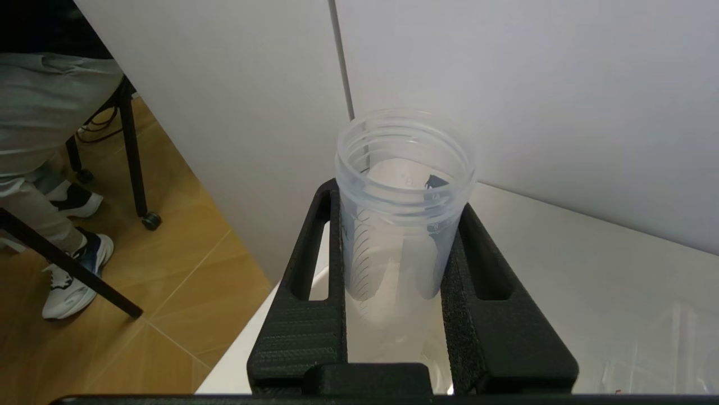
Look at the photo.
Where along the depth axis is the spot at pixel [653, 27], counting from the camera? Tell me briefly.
Roughly 6.8 inches.

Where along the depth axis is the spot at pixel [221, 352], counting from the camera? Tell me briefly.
Roughly 41.2 inches.

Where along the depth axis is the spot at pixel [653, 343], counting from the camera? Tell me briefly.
Roughly 8.1 inches.

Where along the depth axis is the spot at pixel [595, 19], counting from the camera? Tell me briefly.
Roughly 7.2 inches.

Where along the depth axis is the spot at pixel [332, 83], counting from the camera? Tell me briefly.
Roughly 12.6 inches.

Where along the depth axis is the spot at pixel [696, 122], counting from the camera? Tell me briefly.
Roughly 7.6 inches.

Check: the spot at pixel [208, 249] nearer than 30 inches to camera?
no

